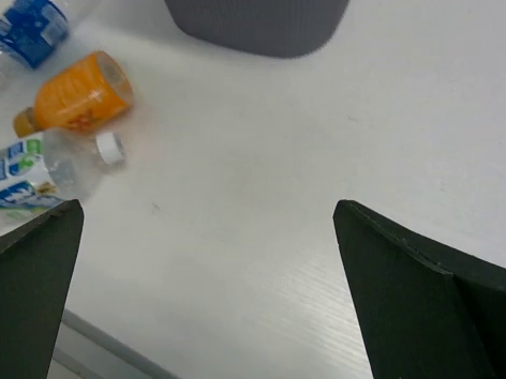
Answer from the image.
Input: With the loose white cap seen at (112, 147) as the goal, is the required motion of the crushed bottle seen at (4, 185) to the left or to the right in the image?
Output: Right.
Input: In the photo, does the blue-label bottle seen at (36, 25) lie right or left of the loose white cap seen at (112, 147)?
Output: Left.
Input: Is the orange bottle seen at (79, 93) less than 10 centimeters wide from edge to edge? Yes or no?
Output: Yes.
